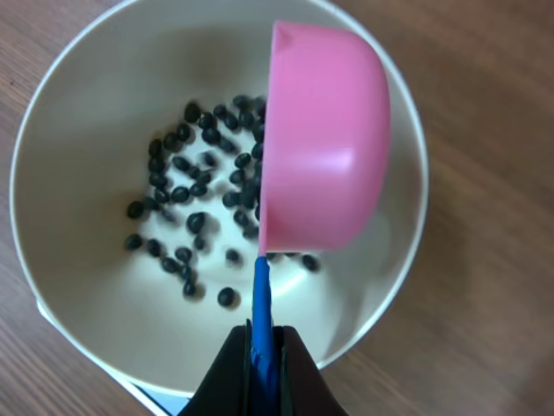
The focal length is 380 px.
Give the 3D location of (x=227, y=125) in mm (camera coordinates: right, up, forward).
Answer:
(-28, 46, 209)

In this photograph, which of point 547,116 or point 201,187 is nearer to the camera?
point 201,187

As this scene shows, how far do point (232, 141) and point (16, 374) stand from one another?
0.730 ft

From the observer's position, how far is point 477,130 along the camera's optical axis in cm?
23.9

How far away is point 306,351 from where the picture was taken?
0.077m

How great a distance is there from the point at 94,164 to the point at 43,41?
6.28 inches

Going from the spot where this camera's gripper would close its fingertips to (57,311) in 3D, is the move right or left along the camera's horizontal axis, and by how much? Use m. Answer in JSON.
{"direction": "left", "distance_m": 0.085}

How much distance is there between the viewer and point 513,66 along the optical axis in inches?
9.46

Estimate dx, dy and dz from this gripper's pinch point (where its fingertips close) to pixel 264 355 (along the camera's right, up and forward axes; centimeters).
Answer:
(0.1, 0.5, -1.9)

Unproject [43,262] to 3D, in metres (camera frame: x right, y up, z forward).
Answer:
(-0.100, -0.023, 0.155)

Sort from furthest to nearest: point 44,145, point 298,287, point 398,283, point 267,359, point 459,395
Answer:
point 459,395
point 298,287
point 44,145
point 398,283
point 267,359

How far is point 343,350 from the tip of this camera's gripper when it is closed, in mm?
51

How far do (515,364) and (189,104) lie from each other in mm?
242

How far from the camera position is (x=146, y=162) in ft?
0.693

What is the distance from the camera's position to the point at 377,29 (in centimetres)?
25.1

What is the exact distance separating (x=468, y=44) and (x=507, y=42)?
0.94 inches

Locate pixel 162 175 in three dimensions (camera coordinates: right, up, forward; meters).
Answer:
(-0.066, 0.019, 0.213)

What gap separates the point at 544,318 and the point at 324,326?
0.500 feet

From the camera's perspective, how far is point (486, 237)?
232 mm

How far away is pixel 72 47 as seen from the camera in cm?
15.5

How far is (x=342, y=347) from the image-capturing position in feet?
0.445

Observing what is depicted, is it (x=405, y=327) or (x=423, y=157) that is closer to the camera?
(x=423, y=157)

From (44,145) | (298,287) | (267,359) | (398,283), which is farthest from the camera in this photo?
(298,287)

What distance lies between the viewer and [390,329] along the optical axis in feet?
0.761

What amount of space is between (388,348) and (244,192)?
13.0 centimetres

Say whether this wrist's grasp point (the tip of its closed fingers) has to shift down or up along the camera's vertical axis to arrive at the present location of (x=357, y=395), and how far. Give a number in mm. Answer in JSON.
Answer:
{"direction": "down", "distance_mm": 80}

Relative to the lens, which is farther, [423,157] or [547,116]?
[547,116]
